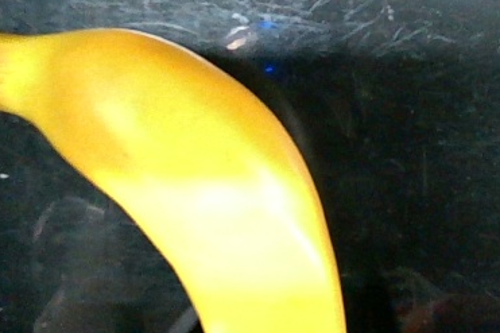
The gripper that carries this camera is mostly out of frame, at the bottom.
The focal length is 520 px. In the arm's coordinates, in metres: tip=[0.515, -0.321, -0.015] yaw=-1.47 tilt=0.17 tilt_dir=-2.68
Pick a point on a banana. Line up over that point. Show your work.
Banana: at (212, 225)
Spot straight below the gripper: (290, 319)
Error right in the image ≈ -0.016 m
Error up in the image ≈ 0.052 m
Image right, in the arm's axes = (cos(yaw), sin(yaw)) = (cos(-1.47), sin(-1.47)) = (0.101, -0.995)
Image up, in the arm's axes = (-sin(yaw), cos(yaw)) = (0.995, 0.101)
Move = error right × image right + error up × image up = -0.016 × (0.101, -0.995) + 0.052 × (0.995, 0.101) = (0.050, 0.021) m
New position = tip + move = (0.515, -0.321) + (0.050, 0.021) = (0.565, -0.300) m
Length of the move = √(0.050² + 0.021²) = 0.054 m
Already lined up (within 0.02 m)? 0.054 ≥ 0.02, so no
